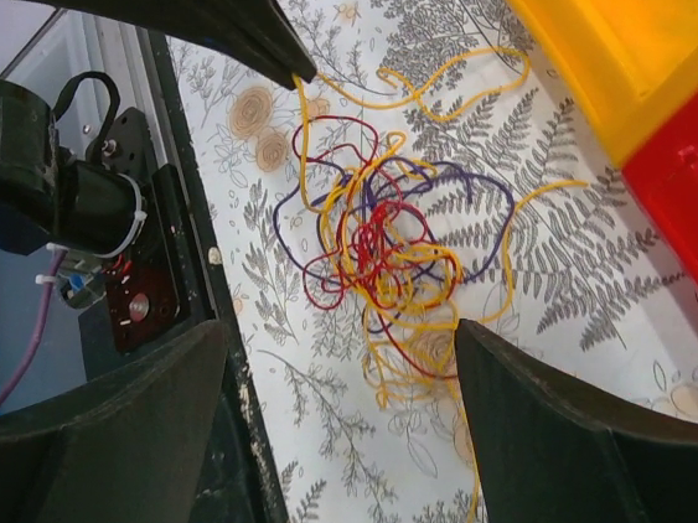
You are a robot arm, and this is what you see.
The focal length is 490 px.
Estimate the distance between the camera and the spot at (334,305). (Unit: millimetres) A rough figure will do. The spot at (334,305) sits 271 mm from the camera.
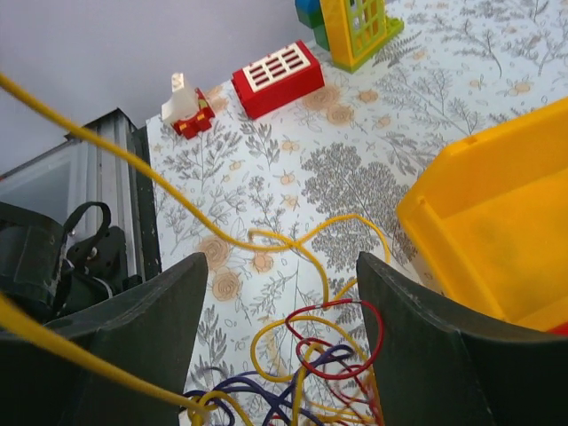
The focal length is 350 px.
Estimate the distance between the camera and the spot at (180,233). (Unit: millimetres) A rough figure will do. The spot at (180,233) sits 364 mm from the camera.
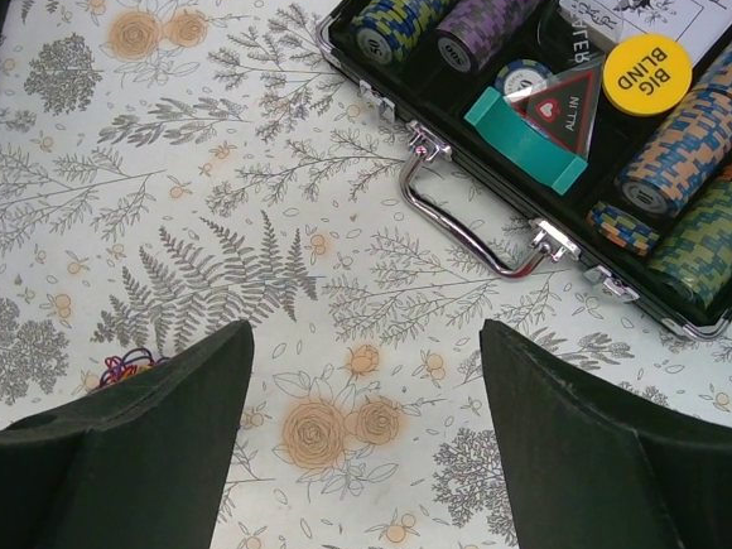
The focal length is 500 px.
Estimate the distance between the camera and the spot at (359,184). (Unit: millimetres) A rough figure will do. The spot at (359,184) sits 333 mm from the camera.
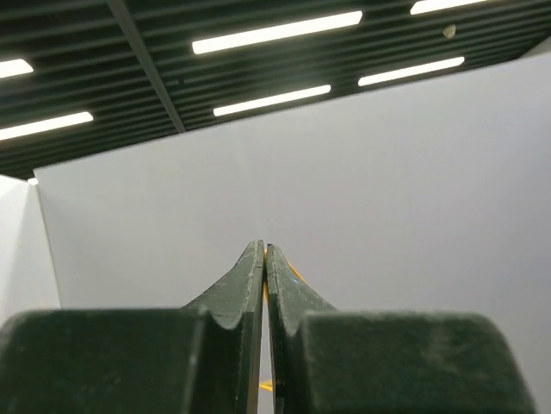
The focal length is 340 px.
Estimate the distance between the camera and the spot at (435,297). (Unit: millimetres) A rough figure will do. The spot at (435,297) sits 657 mm from the camera.
